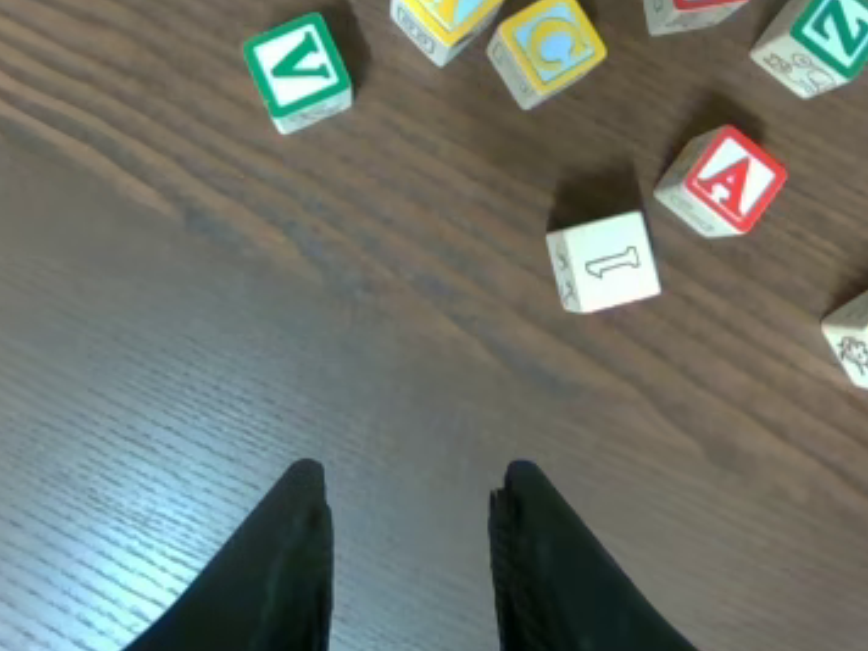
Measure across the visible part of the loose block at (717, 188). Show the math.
Real size ≈ 3.9 cm
Edges: (688, 226), (754, 142)
Size in the image = √((754 − 688)² + (226 − 142)²) = 107 px
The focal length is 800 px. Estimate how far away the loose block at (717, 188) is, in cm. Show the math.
Distance from the camera = focal length × real size ÷ size in the image = 800 × 3.9 ÷ 107 = 29.2 cm
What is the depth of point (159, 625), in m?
0.06
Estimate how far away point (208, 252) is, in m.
0.30
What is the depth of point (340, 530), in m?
0.30
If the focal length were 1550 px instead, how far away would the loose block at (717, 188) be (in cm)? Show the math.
Distance from the camera = focal length × real size ÷ size in the image = 1550 × 3.9 ÷ 107 = 56.5 cm
